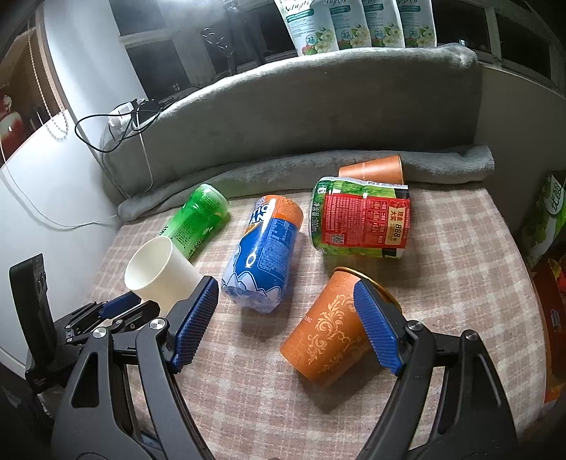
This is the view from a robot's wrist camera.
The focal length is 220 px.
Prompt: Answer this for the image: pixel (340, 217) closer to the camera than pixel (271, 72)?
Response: yes

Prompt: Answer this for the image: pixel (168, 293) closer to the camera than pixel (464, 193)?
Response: yes

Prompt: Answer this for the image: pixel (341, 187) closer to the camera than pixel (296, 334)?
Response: no

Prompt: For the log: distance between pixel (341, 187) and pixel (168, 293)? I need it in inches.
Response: 7.9

